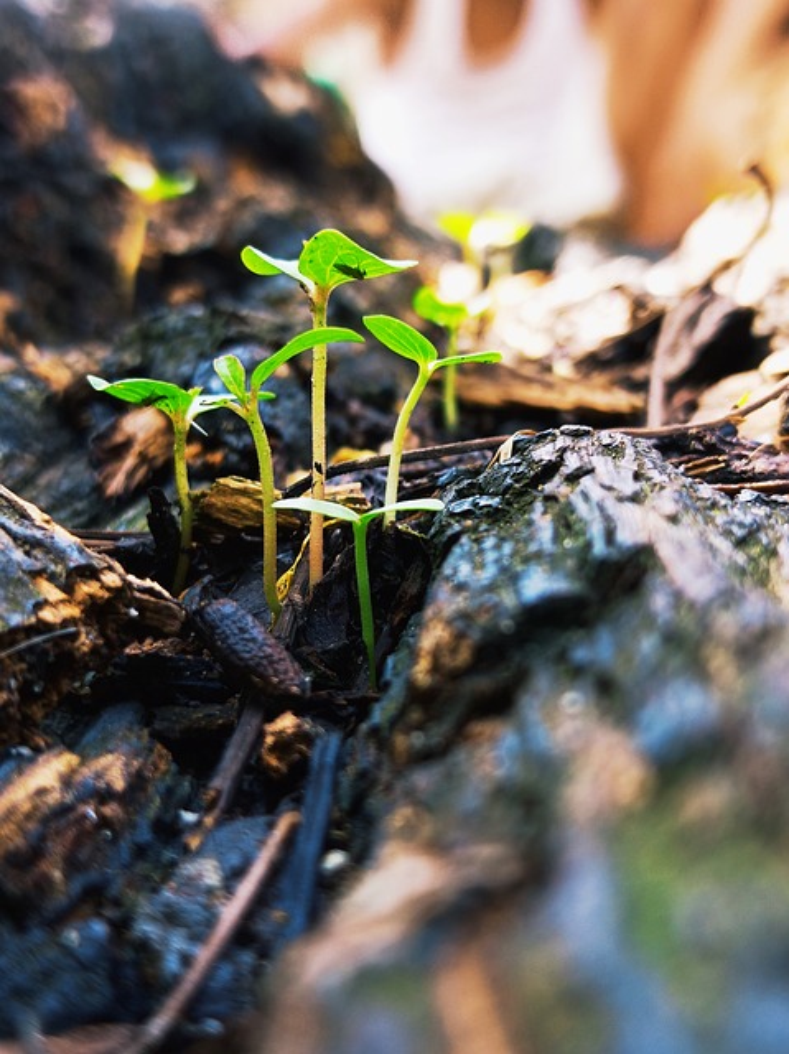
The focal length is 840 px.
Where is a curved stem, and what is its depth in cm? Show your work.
Pixel: (317, 438)
Edge pixels: (313, 587), (320, 290)
Size in the image = sqrt((320 - 313)**2 + (587 - 290)**2) = 297 px
Actual size ~ 4.4 cm
Depth = focal length * actual size / size in the image = 840 * 4.4 / 297 = 12.4 cm
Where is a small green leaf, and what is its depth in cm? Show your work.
Pixel: (343, 261)
Edge pixels: (300, 256), (414, 265)
Size in the image = sqrt((414 - 300)**2 + (265 - 256)**2) = 114 px
Actual size ~ 1.6 cm
Depth = focal length * actual size / size in the image = 840 * 1.6 / 114 = 11.8 cm
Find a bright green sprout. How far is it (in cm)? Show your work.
Pixel: (320, 285)
Edge pixels: (313, 585), (326, 229)
Size in the image = sqrt((326 - 313)**2 + (585 - 229)**2) = 356 px
Actual size ~ 5.0 cm
Depth = focal length * actual size / size in the image = 840 * 5.0 / 356 = 11.8 cm
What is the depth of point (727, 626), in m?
0.09
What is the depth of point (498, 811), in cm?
7.9
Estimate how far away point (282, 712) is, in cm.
11.3
